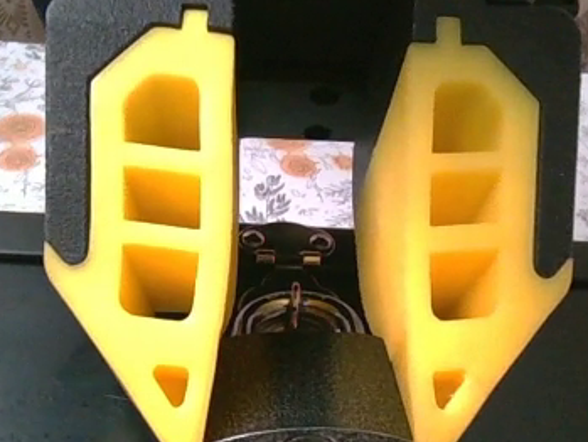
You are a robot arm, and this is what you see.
Prompt: Please identify which of the spot at pixel (300, 105) and the spot at pixel (319, 145) is nearest the camera.
Response: The spot at pixel (300, 105).

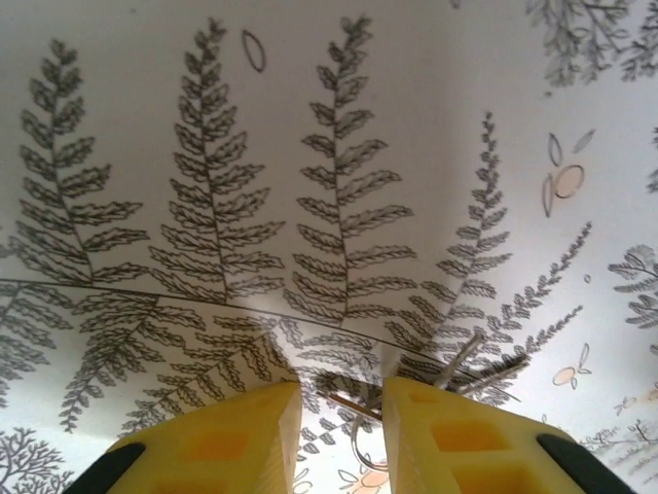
Prompt: Please identify which of the spot at pixel (524, 350) and the spot at pixel (483, 150) is nearest the camera.
Response: The spot at pixel (483, 150).

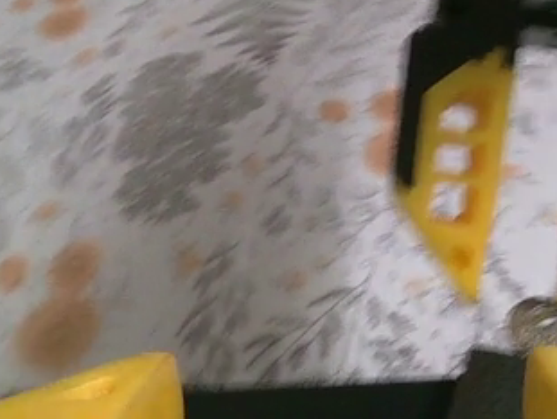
Prompt: Please identify which of the spot at pixel (419, 141) and the spot at pixel (99, 159) is nearest the camera.
Response: The spot at pixel (419, 141).

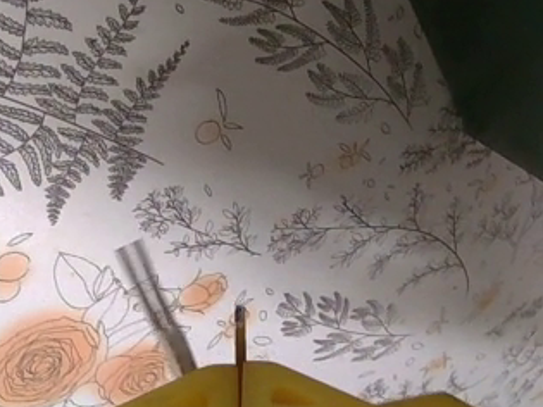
Prompt: Please identify which of the spot at pixel (371, 349) and the spot at pixel (243, 262) is nearest the camera.
Response: The spot at pixel (243, 262).

